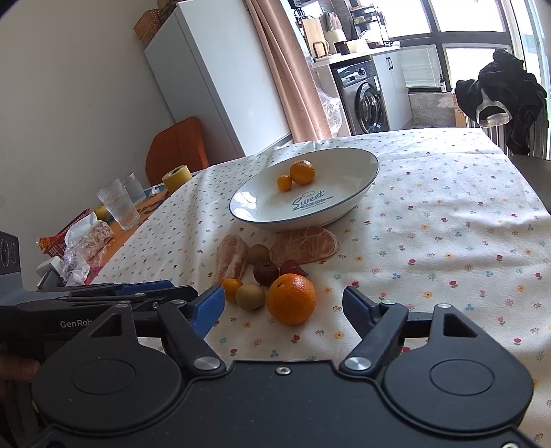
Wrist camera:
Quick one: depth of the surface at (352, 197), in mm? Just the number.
250

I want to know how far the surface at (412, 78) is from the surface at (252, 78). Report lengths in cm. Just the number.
208.6

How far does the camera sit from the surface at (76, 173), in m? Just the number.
1.022

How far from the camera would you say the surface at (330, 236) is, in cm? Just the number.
26.4

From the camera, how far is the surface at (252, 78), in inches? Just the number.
42.5

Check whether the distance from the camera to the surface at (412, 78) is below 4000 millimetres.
yes

